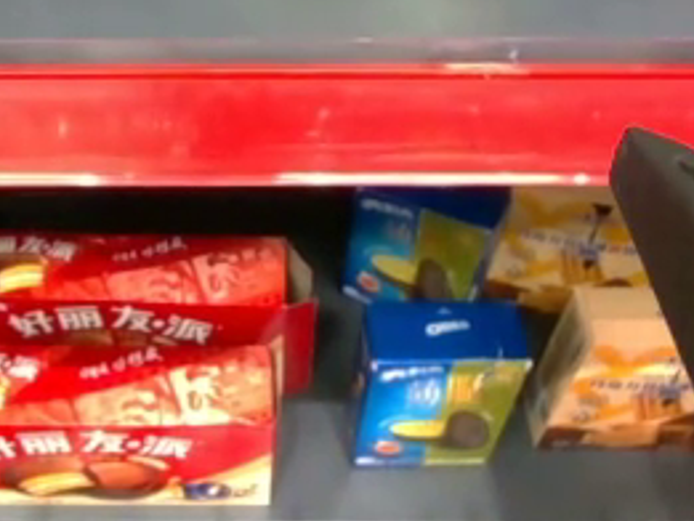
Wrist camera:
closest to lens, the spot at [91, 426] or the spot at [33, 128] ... the spot at [33, 128]
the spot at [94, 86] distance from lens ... 27 cm
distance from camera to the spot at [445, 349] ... 55 cm
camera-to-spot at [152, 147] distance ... 29 cm
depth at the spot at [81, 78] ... 27 cm
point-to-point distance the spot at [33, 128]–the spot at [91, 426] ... 27 cm
